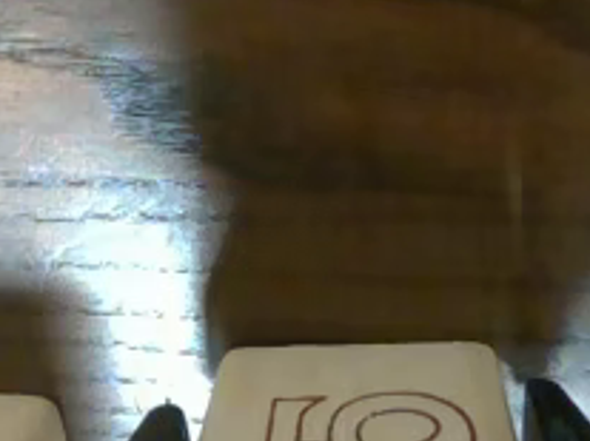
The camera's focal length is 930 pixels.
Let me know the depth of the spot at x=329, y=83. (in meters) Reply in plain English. The camera is separated from the spot at x=329, y=83 by 0.091 m.
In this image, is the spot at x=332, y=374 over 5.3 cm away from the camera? yes
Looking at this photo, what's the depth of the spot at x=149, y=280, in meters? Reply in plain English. From the viewpoint of this photo, the spot at x=149, y=280 is 0.104 m away.
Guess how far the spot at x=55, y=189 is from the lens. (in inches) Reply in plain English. From the lens, the spot at x=55, y=189 is about 3.9 in away.
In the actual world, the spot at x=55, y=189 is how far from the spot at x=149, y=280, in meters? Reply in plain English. The distance separating the spot at x=55, y=189 and the spot at x=149, y=280 is roughly 0.014 m.
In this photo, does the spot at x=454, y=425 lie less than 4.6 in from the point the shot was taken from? yes
